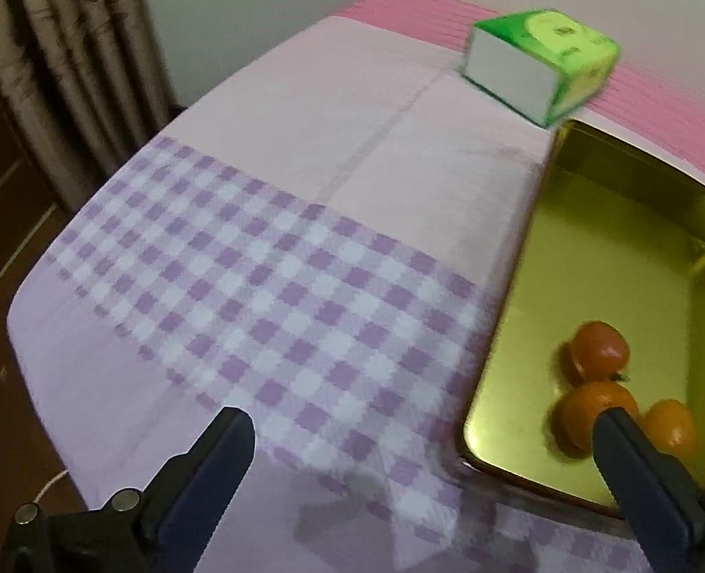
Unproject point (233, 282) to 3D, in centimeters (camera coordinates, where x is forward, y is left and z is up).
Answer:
(23.8, 7.0, 0.3)

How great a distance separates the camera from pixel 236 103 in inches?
12.80

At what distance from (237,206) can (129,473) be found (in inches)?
6.96

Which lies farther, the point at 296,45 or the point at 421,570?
the point at 296,45

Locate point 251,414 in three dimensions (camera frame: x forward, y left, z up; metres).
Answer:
(0.199, 0.052, -0.064)

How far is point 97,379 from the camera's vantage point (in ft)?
0.686

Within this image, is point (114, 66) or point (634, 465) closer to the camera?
point (634, 465)

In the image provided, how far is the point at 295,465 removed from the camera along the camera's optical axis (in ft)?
0.612

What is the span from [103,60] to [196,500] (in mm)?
1061

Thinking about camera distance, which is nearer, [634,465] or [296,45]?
[634,465]

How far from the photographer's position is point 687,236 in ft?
0.809

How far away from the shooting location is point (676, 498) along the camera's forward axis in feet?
0.175

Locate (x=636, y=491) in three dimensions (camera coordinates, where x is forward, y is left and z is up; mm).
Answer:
(65, -59, -45)

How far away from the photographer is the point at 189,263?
0.808 feet

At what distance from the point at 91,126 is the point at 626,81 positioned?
42.67 inches

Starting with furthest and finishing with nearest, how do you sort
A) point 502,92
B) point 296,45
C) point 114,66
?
1. point 114,66
2. point 296,45
3. point 502,92

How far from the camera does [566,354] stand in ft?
0.682

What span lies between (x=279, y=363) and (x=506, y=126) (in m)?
0.254

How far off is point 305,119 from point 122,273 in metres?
0.178

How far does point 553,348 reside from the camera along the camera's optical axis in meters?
0.210

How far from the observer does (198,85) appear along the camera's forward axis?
91.6 cm

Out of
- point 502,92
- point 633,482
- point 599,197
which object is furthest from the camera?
point 502,92

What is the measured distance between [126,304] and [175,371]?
2.39 inches
